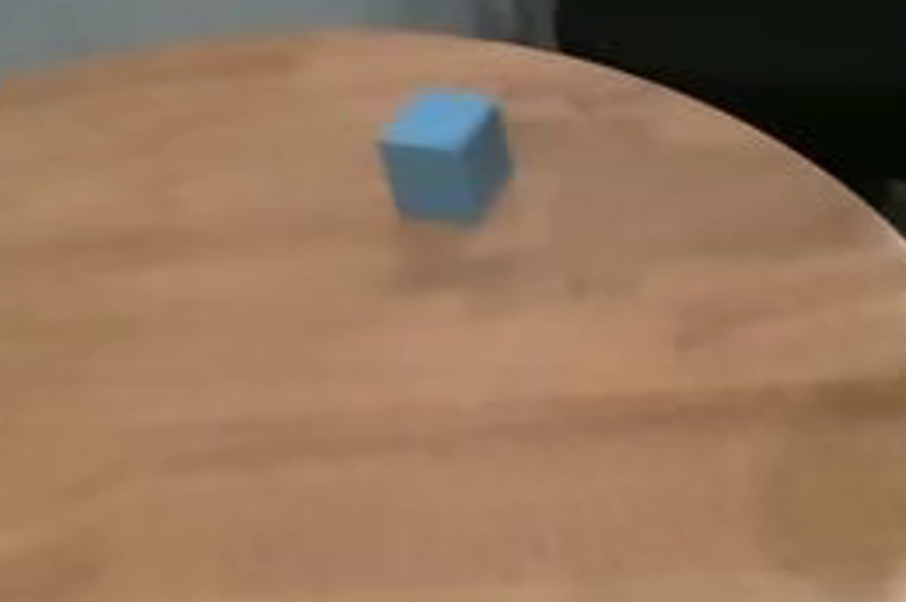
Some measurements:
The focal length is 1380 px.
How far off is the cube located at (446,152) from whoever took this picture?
42.9cm.

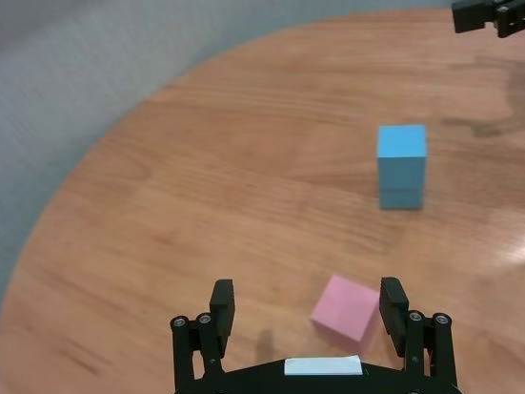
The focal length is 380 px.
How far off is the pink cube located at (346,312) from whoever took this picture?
20.5cm.

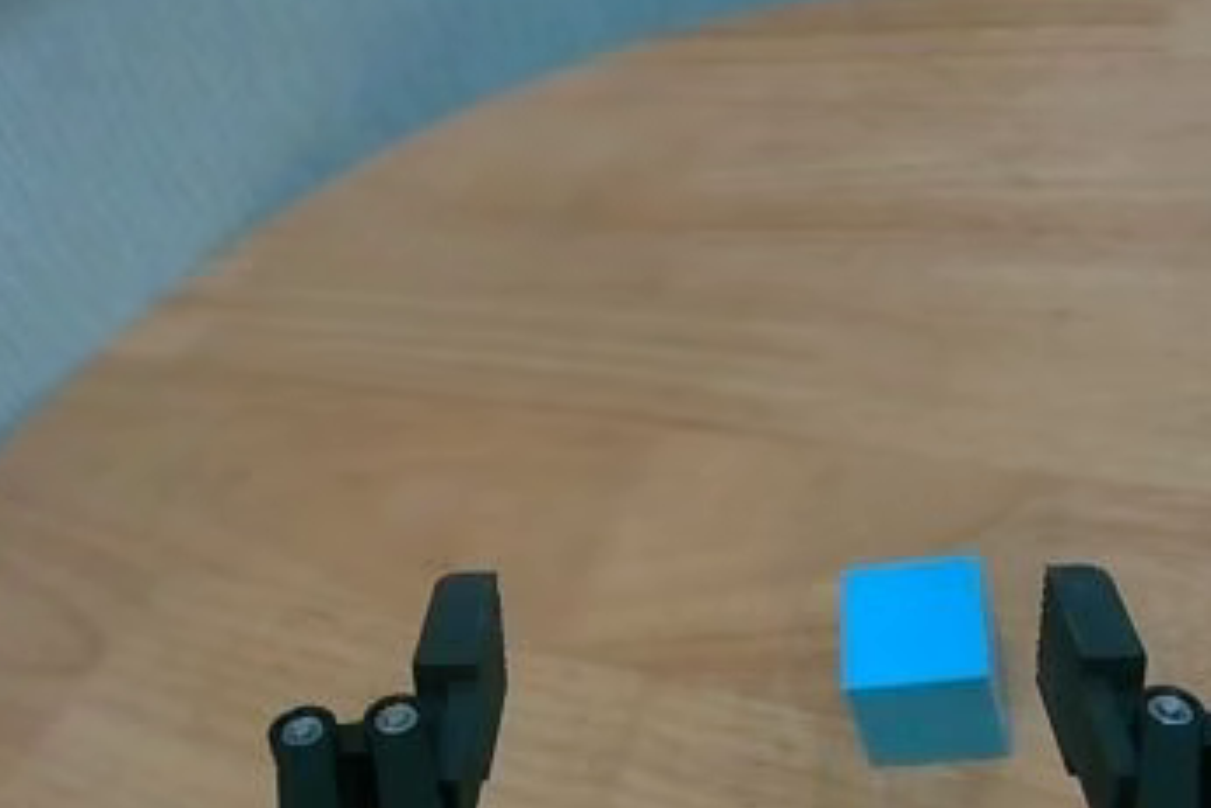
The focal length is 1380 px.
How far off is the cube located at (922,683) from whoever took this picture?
27.5cm.

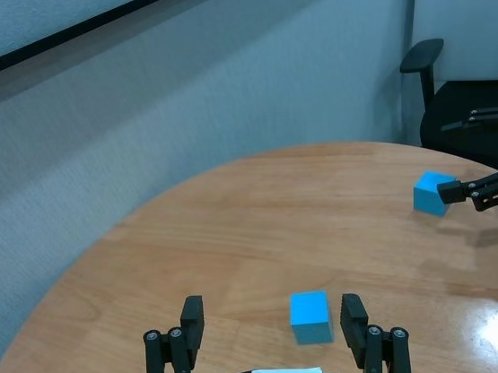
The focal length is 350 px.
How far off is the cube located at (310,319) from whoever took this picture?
27.6cm.

